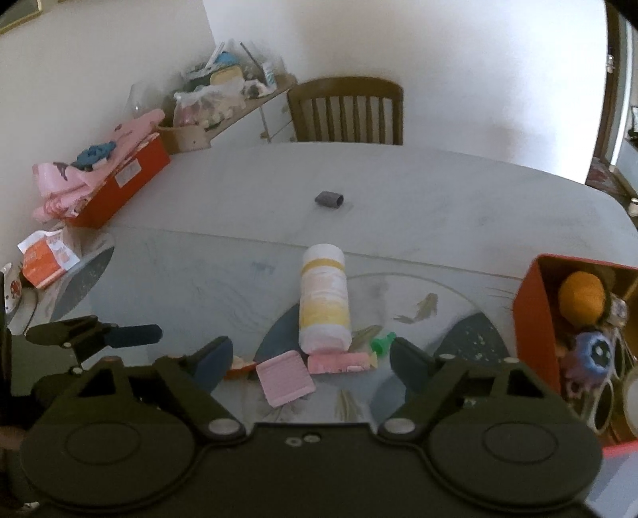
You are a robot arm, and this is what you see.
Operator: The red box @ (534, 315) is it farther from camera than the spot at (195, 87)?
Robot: no
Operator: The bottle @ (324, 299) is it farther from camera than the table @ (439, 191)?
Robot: no
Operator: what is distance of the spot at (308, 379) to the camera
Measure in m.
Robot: The camera is 0.243 m from the spot at (308, 379).
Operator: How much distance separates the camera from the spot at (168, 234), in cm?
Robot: About 45.2 cm.
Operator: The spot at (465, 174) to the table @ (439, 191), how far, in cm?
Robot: About 7.9 cm, straight-line.
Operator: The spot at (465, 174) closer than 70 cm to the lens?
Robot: yes
